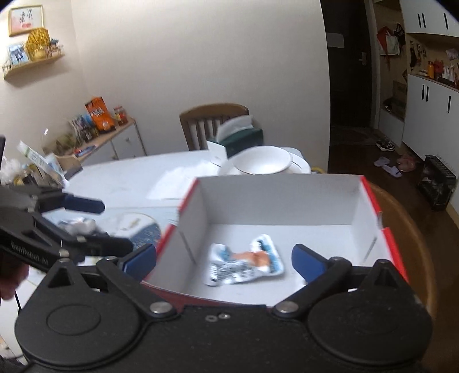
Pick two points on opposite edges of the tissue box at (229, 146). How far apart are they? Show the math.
True span ~ 16.2 cm
Endpoints: (210, 152), (263, 138)
Span in the image = sqrt((263 - 210)**2 + (152 - 138)**2) = 55 px
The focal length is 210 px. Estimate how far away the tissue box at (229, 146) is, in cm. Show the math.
Depth = focal length * true span / span in the image = 210 * 16.2 / 55 = 61.9 cm
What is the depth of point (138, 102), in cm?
128.8
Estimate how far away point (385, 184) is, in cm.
152.4
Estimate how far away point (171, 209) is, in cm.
48.7
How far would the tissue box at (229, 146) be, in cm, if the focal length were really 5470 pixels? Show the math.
Depth = focal length * true span / span in the image = 5470 * 16.2 / 55 = 1611.2 cm
